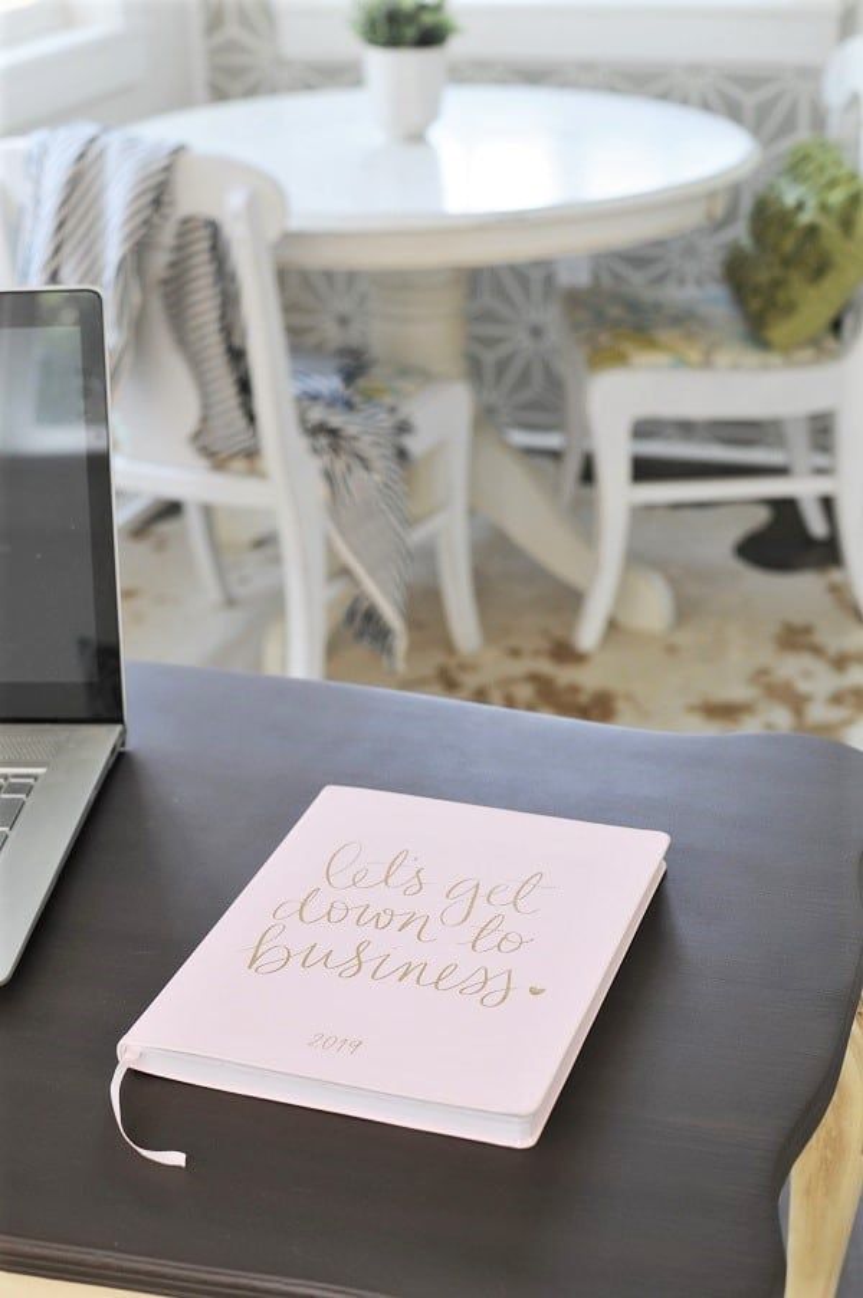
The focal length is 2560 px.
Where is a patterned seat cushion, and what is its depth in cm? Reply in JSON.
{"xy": [675, 331], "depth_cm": 408.8}
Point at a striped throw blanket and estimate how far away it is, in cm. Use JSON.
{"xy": [203, 312], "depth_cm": 352.9}
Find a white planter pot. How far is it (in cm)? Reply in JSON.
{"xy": [404, 88], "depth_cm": 406.3}
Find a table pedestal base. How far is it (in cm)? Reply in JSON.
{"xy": [495, 463], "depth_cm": 426.8}
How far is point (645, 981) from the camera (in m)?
2.218
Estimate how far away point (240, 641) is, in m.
4.207
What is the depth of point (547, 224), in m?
3.714
